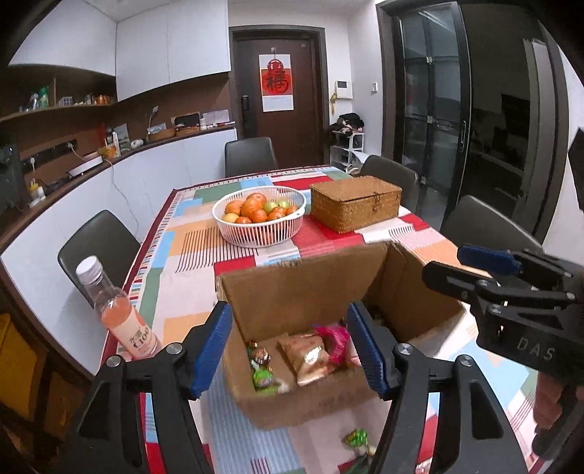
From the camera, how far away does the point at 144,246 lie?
59.1 centimetres

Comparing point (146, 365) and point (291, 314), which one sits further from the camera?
point (291, 314)

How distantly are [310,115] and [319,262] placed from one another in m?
2.428

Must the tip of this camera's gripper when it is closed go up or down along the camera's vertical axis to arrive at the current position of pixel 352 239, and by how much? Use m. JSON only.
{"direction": "up", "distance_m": 0.056}

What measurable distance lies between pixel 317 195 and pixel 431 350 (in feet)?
1.680

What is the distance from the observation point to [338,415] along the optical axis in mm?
228

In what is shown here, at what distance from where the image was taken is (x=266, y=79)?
1.835 metres

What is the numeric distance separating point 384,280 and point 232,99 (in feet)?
6.993

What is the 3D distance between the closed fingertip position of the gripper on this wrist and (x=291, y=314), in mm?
185

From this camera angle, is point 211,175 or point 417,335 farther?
point 211,175

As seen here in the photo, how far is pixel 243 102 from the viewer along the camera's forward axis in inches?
75.55

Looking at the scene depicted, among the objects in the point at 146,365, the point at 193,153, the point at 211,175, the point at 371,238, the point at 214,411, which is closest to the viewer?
the point at 146,365

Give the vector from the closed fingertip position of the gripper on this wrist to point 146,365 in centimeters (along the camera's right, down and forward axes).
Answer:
(-5.7, 1.2, -6.3)

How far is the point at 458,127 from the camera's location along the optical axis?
39.78 inches

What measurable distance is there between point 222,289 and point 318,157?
8.153ft

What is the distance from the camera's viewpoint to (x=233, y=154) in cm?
154.9

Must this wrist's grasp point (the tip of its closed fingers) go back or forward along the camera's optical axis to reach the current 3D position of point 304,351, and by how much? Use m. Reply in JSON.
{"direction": "forward", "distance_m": 0.145}

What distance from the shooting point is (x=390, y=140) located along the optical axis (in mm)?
1690

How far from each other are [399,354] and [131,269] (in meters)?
0.644

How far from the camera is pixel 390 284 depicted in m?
0.306

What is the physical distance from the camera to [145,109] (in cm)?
149.2

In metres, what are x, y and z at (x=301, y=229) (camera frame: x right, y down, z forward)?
(0.033, -0.052, 0.617)

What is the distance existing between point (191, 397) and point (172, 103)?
2314 millimetres

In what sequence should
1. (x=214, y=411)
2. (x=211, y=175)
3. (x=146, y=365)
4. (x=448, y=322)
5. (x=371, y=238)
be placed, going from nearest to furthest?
(x=146, y=365)
(x=448, y=322)
(x=214, y=411)
(x=371, y=238)
(x=211, y=175)

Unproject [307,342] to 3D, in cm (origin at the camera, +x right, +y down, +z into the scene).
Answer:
(2.5, 13.0, 29.0)

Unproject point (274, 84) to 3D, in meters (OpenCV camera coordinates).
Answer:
(-0.155, -1.705, 1.886)

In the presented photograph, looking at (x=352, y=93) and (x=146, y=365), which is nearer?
(x=146, y=365)
